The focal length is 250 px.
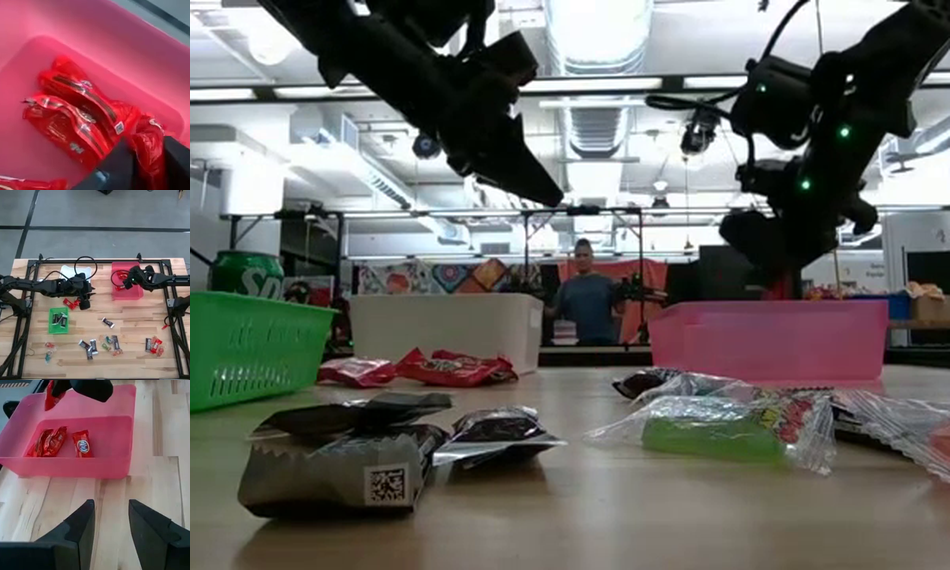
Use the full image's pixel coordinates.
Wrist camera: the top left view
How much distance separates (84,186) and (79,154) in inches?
4.99

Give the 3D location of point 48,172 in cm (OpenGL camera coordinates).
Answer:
(-3.3, -5.8, -18.7)

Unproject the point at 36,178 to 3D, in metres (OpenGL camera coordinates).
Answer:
(-0.041, -0.061, -0.184)

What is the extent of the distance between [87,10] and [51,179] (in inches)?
5.22

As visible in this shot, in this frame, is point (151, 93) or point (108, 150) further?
point (151, 93)

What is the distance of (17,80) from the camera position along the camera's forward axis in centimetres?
21.8

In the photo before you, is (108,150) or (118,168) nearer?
(118,168)

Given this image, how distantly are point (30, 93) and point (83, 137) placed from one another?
2.50 inches

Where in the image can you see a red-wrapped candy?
(148, 161)

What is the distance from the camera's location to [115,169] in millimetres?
71

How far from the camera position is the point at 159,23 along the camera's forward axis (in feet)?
4.932

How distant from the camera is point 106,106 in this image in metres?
0.194

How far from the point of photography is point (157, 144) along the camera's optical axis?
0.295ft

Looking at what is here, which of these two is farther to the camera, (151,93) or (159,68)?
(151,93)

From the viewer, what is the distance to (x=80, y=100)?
0.195 m

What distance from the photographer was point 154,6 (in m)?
1.567

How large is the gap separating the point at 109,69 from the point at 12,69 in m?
0.084

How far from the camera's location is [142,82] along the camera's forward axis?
8.90 inches
